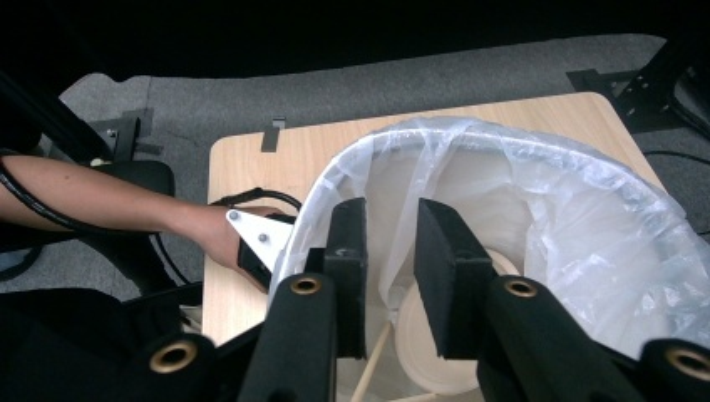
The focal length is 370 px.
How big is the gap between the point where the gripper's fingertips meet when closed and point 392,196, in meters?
0.138

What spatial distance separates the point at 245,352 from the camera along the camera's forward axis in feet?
0.216

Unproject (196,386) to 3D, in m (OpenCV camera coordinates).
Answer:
(-0.023, 0.026, 0.052)

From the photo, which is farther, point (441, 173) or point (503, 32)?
point (503, 32)

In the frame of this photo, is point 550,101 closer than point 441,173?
No

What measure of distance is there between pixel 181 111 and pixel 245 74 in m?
0.334

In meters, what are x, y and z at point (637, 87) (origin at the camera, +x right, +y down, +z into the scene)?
(1.072, -0.429, 1.371)

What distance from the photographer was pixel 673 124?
54.05 inches

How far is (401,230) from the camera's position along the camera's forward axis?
0.270 meters

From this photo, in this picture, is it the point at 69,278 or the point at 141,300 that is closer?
the point at 141,300

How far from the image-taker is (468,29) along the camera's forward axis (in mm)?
1249

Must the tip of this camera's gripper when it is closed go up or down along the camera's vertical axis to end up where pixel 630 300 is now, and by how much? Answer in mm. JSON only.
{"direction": "down", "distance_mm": 45}

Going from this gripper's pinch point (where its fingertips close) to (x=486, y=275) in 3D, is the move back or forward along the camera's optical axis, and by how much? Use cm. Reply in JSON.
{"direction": "back", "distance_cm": 3.6}

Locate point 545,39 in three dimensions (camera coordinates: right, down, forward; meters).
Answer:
(0.709, -0.602, 1.347)

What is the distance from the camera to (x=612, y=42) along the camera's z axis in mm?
1548

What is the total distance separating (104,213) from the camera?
368mm

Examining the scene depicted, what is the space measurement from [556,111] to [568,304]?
1.362 ft

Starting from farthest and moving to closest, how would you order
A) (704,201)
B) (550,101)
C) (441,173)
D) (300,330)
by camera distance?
(704,201), (550,101), (441,173), (300,330)

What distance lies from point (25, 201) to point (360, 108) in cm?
114.4

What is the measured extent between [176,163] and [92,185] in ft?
3.237

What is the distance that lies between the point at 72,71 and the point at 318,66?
2.600 feet

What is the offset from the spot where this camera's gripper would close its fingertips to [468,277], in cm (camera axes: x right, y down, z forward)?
(1.5, 1.0, -3.6)

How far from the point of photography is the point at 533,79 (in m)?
1.448

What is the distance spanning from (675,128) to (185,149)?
1.833 m

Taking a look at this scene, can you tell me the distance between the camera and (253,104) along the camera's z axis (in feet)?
4.598

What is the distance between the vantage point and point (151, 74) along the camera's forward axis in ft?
3.985

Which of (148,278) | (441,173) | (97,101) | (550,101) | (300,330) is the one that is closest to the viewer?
(300,330)
